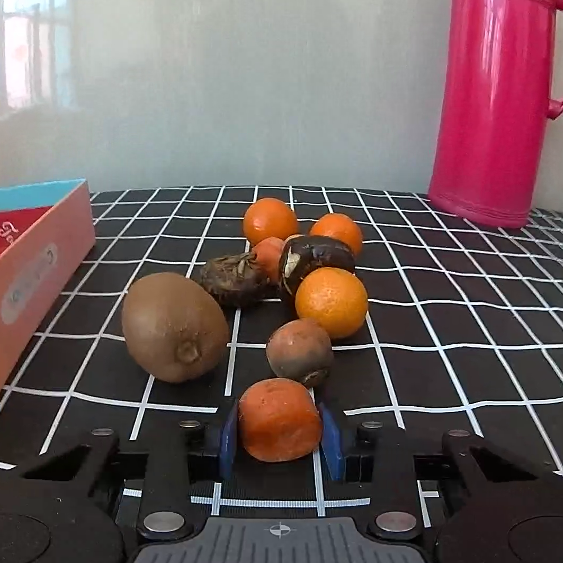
Measured across, the brown kiwi at (x=176, y=332) comes to 1.8 inches.
The brown kiwi at (x=176, y=332) is at a depth of 6.4 inches.
The camera's distance to the dull orange fruit at (x=332, y=296) comes out to 8.0 inches.
